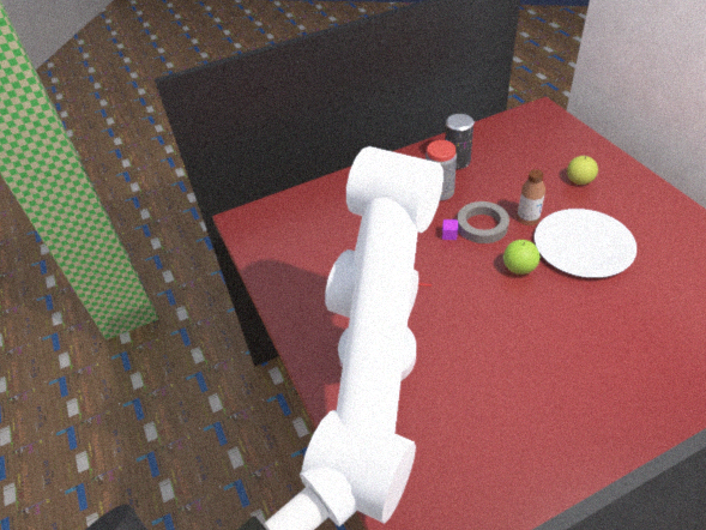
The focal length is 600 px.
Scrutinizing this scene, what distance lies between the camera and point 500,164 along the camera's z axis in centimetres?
147.7

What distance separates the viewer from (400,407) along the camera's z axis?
1038mm

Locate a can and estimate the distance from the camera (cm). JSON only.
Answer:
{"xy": [460, 137], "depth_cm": 140.3}

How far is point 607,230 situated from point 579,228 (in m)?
0.056

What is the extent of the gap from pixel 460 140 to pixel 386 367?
768 mm

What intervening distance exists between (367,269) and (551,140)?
88.9 centimetres

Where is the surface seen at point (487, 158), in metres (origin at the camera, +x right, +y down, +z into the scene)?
(0.338, -0.266, 1.497)

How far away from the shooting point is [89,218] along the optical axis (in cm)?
193.0

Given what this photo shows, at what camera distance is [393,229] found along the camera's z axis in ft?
2.857

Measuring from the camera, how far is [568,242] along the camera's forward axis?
50.05 inches

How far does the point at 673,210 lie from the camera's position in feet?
4.332

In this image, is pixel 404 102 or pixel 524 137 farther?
pixel 404 102

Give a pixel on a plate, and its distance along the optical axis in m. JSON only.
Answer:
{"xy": [585, 242], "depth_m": 1.268}

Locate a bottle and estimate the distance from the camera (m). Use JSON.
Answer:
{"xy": [531, 198], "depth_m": 1.266}

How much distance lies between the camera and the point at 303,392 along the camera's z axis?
107.3 centimetres

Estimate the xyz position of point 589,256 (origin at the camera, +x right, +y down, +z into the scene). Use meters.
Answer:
(0.493, -0.019, 1.241)

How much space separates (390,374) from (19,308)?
215.8cm

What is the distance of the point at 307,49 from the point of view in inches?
57.18

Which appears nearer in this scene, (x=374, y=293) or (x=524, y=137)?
(x=374, y=293)

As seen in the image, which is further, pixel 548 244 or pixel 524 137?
pixel 524 137
